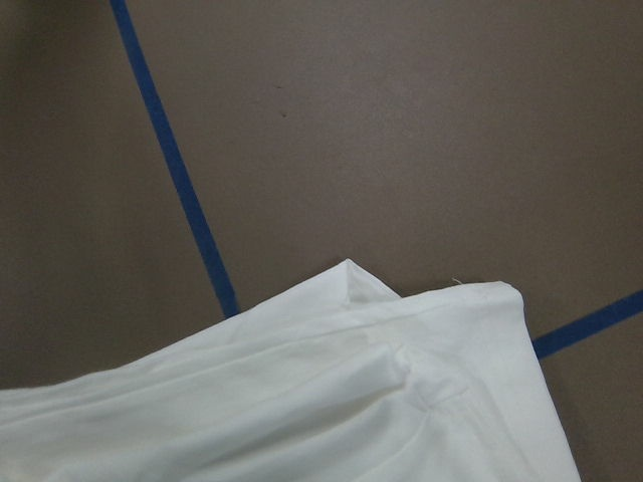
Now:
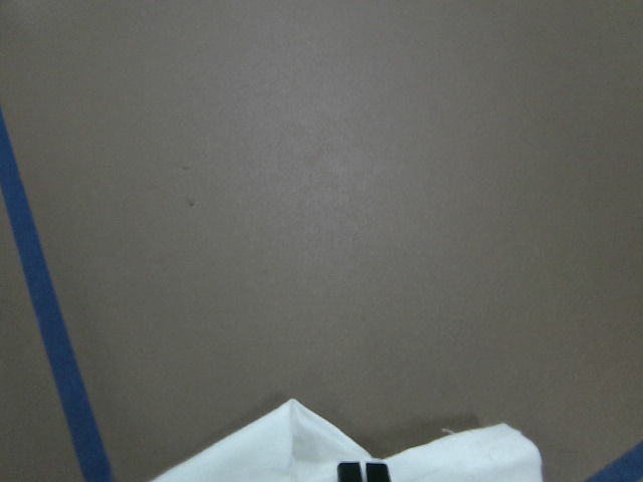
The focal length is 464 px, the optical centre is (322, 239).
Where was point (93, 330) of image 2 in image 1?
[218, 204]
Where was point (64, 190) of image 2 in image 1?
[190, 103]
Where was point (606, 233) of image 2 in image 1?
[619, 145]
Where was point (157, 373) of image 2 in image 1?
[262, 234]
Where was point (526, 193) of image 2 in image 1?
[555, 111]
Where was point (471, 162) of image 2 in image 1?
[511, 84]
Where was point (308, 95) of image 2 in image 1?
[377, 27]
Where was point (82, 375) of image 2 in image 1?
[212, 233]
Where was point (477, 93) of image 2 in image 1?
[523, 24]
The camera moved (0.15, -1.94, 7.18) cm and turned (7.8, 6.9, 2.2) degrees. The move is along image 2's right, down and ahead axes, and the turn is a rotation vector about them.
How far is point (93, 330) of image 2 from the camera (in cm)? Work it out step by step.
In image 1: (218, 204)
Lens distortion: small
With the camera's turn undone = (218, 204) rotated by (-7.8, -6.9, -2.2) degrees = (157, 272)
Shift in x = 157 - 93 = 64 px
Pixels from centre = 157 - 322 = -165 px
Depth = (focal length * move right - pixels from centre * move ahead) / shift = (464 * 0.15 - (-165) * 7.18) / 64 = (69.6 - (-1184.7)) / 64 = 1254.3 / 64 = 19.6 cm
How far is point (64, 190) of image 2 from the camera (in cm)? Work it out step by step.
In image 1: (190, 103)
Lens distortion: small
With the camera's turn undone = (190, 103) rotated by (-7.8, -6.9, -2.2) degrees = (128, 171)
Shift in x = 128 - 64 = 64 px
Pixels from centre = 128 - 322 = -194 px
Depth = (focal length * move right - pixels from centre * move ahead) / shift = (464 * 0.15 - (-194) * 7.18) / 64 = (69.6 - (-1392.92)) / 64 = 1462.52 / 64 = 22.9 cm
